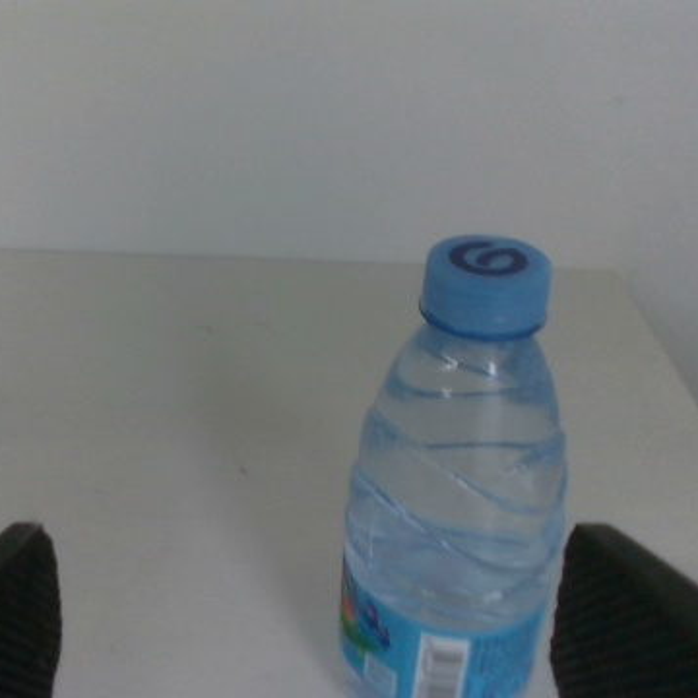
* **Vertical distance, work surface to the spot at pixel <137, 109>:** 9 centimeters
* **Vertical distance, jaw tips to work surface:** 17 centimeters
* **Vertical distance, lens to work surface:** 26 centimeters
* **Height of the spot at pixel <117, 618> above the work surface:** 0 centimeters
